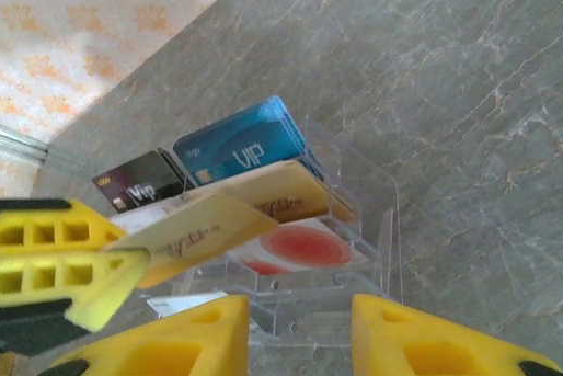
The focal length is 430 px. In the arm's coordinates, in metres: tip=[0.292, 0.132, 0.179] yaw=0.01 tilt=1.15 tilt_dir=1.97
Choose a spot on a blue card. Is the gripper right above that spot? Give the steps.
Blue card: pixel (257, 136)
Going straight down, the gripper lands at: (527, 367)
Gap right in the image ≈ -0.082 m
Gap up in the image ≈ 0.113 m
Image right, in the arm's axes = (cos(yaw), sin(yaw)) = (cos(0.01), sin(0.01)) = (1.000, 0.010)
Image up, in the arm's axes = (-sin(yaw), cos(yaw)) = (-0.010, 1.000)
Move = gap right · image right + gap up · image up = -0.082 · (1.000, 0.010) + 0.113 · (-0.010, 1.000) = (-0.083, 0.112) m
Goal = tip + move = (0.292, 0.132) + (-0.083, 0.112) = (0.209, 0.244) m
Distance to move = √((-0.083)² + 0.112²) = 0.139 m
Lined up (within 0.02 m)? 0.139 ≥ 0.02, so no
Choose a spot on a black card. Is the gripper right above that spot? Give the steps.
Black card: pixel (150, 179)
Going straight down, the gripper lands at: (527, 367)
Gap right in the image ≈ -0.182 m
Gap up in the image ≈ 0.119 m
Image right, in the arm's axes = (cos(yaw), sin(yaw)) = (cos(0.01), sin(0.01)) = (1.000, 0.010)
Image up, in the arm's axes = (-sin(yaw), cos(yaw)) = (-0.010, 1.000)
Move = gap right · image right + gap up · image up = -0.182 · (1.000, 0.010) + 0.119 · (-0.010, 1.000) = (-0.183, 0.117) m
Goal = tip + move = (0.292, 0.132) + (-0.183, 0.117) = (0.109, 0.249) m
Distance to move = √((-0.183)² + 0.117²) = 0.217 m
Lined up (within 0.02 m)? 0.217 ≥ 0.02, so no
